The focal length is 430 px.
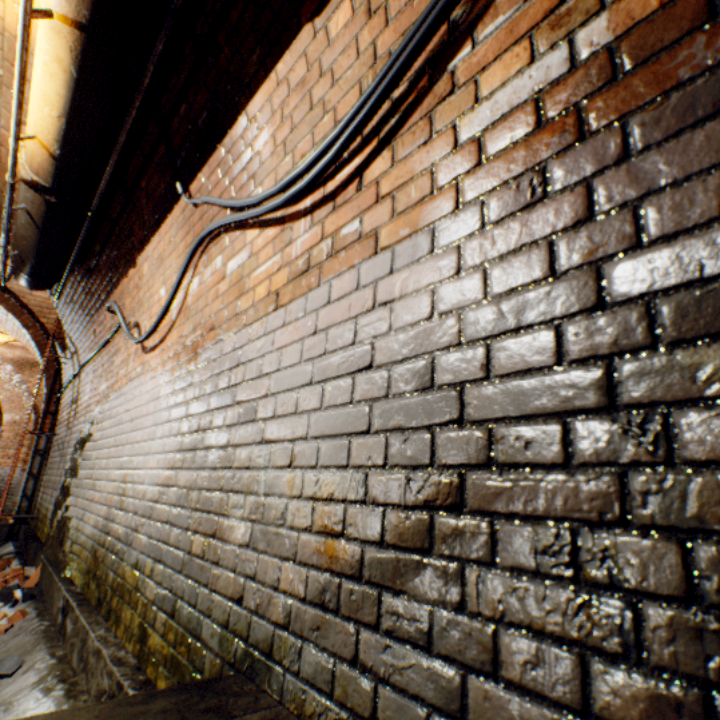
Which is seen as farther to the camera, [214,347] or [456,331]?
[214,347]

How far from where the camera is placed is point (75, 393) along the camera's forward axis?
6.50m

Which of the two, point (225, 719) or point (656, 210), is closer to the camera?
point (656, 210)

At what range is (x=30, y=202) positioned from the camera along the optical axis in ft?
11.4

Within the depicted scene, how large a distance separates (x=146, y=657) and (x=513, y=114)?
2.63 meters

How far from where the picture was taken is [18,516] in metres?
6.44

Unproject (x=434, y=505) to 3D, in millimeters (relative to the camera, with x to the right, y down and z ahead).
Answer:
(168, 325, 947)

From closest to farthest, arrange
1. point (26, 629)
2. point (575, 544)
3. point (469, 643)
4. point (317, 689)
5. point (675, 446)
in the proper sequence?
1. point (675, 446)
2. point (575, 544)
3. point (469, 643)
4. point (317, 689)
5. point (26, 629)

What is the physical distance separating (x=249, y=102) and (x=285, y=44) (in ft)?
1.24

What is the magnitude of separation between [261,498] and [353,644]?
0.65m

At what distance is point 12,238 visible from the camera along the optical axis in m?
6.05

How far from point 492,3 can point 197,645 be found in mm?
2341

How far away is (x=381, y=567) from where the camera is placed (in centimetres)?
103

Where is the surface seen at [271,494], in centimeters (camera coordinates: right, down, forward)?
(-31, 47, 150)

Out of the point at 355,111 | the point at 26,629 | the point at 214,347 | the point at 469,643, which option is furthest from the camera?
the point at 26,629

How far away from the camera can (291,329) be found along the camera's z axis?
1.66m

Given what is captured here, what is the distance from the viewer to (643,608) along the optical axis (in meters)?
0.61

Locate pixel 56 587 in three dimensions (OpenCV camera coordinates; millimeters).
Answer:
(-2540, 1906, 3611)

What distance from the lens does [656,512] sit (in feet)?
2.07

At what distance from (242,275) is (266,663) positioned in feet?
5.38

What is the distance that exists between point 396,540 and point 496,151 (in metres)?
0.97

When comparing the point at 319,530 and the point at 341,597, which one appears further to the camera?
the point at 319,530

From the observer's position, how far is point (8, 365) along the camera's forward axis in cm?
1240
